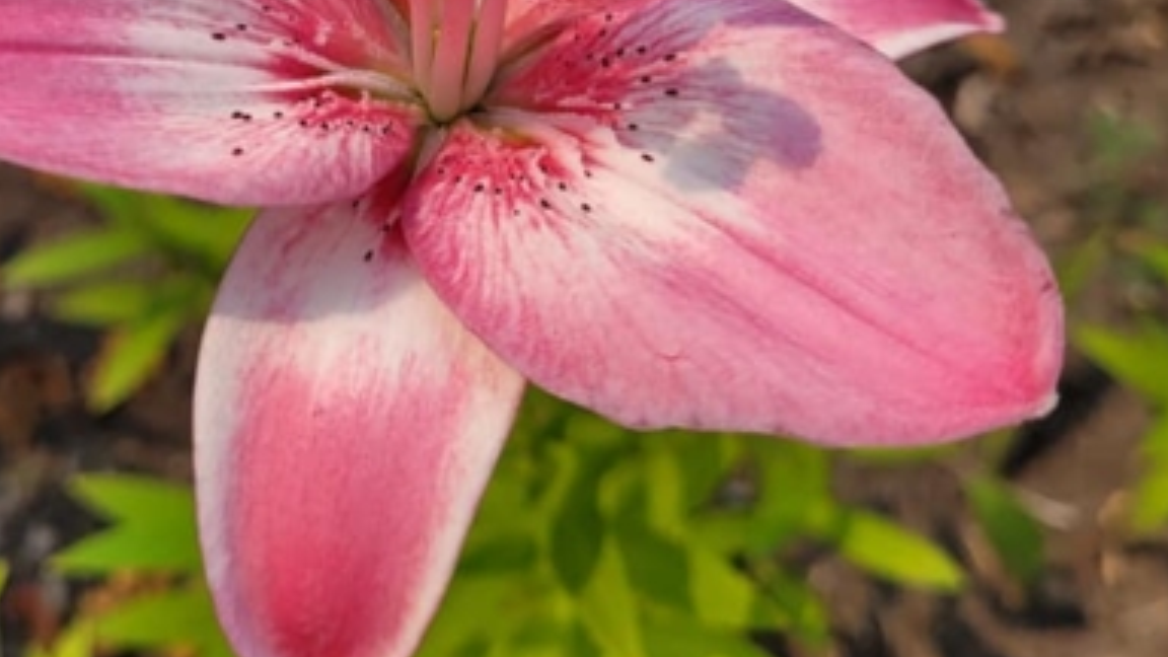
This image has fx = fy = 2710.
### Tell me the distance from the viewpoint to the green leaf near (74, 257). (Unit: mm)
454

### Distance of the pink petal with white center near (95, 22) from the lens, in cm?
31.5

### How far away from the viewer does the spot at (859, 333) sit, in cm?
30.1

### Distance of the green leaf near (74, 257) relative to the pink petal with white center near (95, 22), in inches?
5.7

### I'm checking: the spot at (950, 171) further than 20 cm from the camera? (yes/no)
Yes

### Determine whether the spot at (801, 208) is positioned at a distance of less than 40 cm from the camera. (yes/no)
Yes

